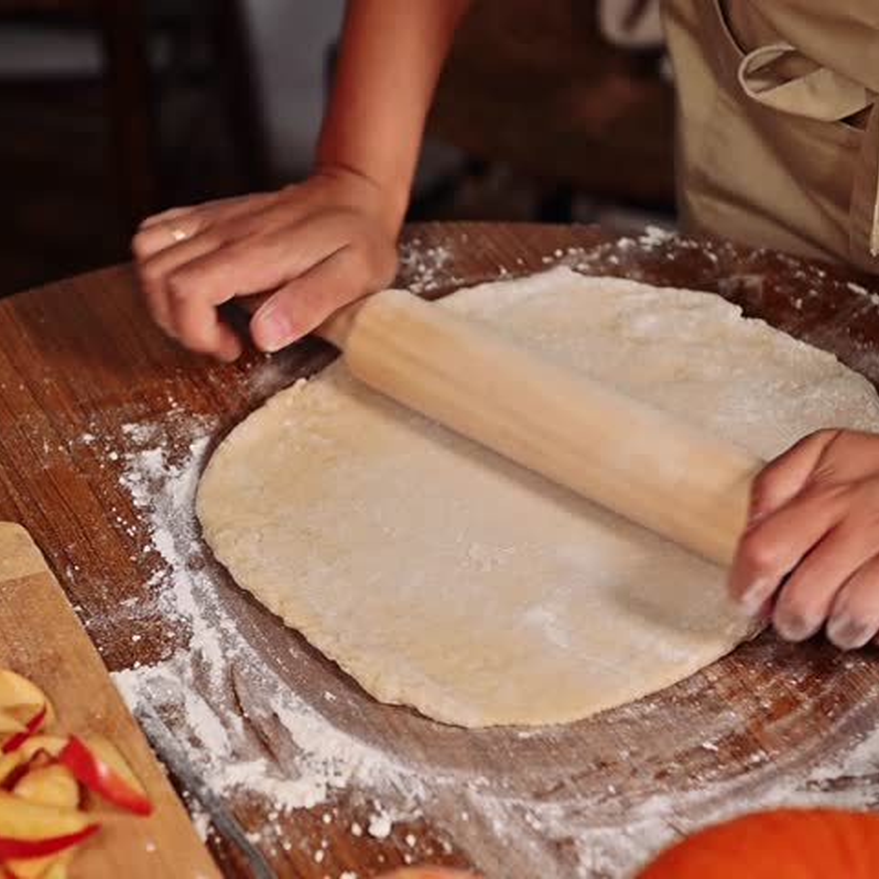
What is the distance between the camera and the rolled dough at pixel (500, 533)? 1.17 meters
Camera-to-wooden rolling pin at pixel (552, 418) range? 1.17 meters
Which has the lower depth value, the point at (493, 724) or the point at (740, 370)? the point at (493, 724)
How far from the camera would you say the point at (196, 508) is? 1.19 meters
